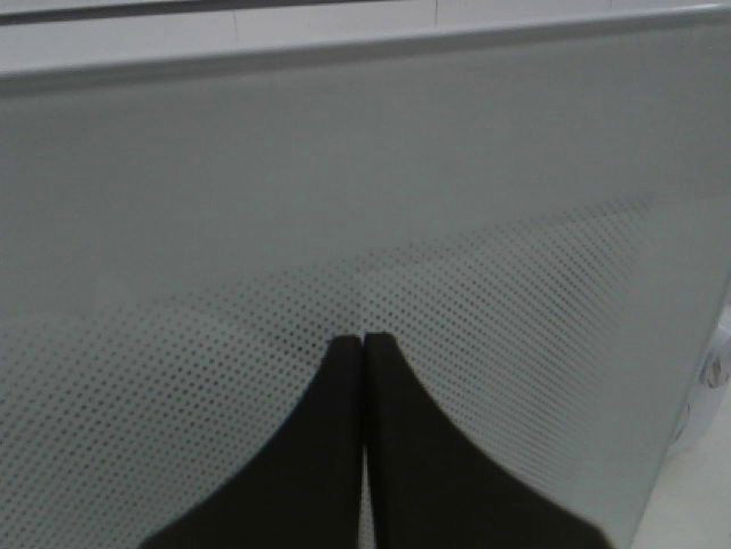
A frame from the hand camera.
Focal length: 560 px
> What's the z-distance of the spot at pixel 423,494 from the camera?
0.067 metres
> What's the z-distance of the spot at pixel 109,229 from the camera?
0.100 metres
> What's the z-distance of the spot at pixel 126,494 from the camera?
0.123 metres
